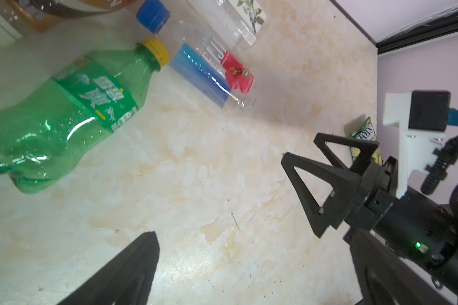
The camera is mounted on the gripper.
**If the arm was aimed at the blue cap at (152, 14) but stopped at the green bottle at (31, 141), on which side of its target did it miss, right or left?**
left

**Suppose the green bottle at (31, 141) and the blue cap at (152, 14) swapped spots. In the image, which side of the green bottle at (31, 141) would the blue cap at (152, 14) then be on: left or right?**
left

**Rejecting the object shown lower in the frame, which of the green bottle at (31, 141) or the blue cap at (152, 14) would be chosen?**
the blue cap

